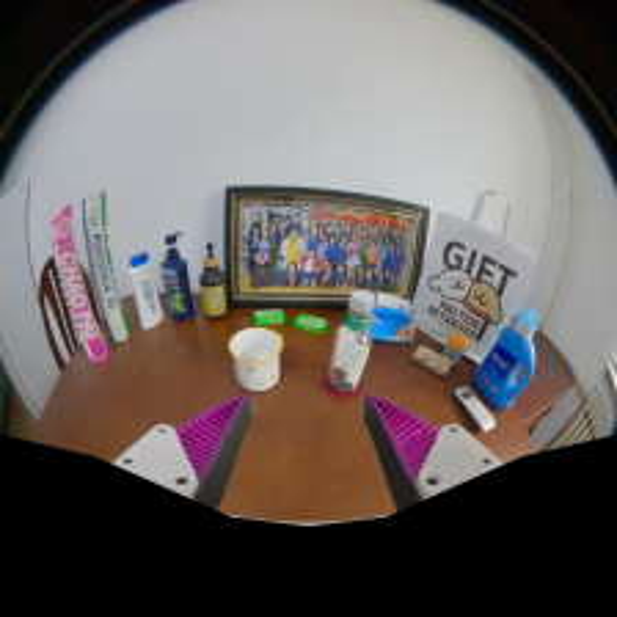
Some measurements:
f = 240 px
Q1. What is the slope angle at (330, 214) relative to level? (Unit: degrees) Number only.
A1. 78

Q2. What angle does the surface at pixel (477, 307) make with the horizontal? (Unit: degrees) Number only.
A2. 89

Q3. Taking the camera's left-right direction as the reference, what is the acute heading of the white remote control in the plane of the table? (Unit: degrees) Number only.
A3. 78

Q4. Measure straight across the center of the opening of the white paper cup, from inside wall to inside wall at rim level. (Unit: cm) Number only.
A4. 8.8

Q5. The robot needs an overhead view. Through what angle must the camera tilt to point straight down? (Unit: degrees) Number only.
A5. 59

